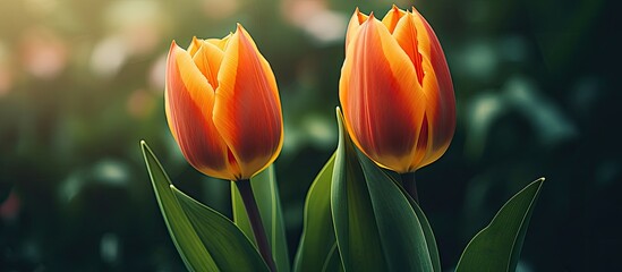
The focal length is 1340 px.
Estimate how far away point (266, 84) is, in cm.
55.6
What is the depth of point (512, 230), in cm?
56.0
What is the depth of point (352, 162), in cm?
56.3
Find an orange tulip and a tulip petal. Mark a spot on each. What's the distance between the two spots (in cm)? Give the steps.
Orange tulip: at (397, 90), depth ≈ 53.0 cm
Tulip petal: at (439, 88), depth ≈ 53.8 cm
Gap across the image ≈ 1.7 cm
Depth gap = 53.8 − 53.0 = 0.8 cm
Distance = √(gap across the image² + depth gap²) = √(1.7² + 0.8²) = 1.9 cm
